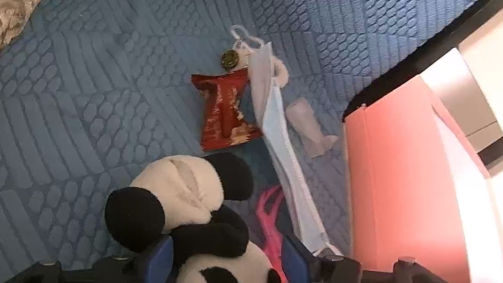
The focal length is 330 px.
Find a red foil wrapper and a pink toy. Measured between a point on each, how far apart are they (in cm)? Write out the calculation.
Red foil wrapper: at (224, 129), depth: about 26.1 cm
Pink toy: at (266, 217), depth: about 26.6 cm
Offset across the image: about 7.8 cm
Depth offset = 26.6 - 26.1 = 0.5 cm
Total distance = sqrt(offset across the image^2 + depth offset^2) = sqrt(7.8^2 + 0.5^2) = 7.8 cm
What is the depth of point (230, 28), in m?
0.351
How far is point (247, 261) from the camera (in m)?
0.159
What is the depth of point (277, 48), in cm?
37.7
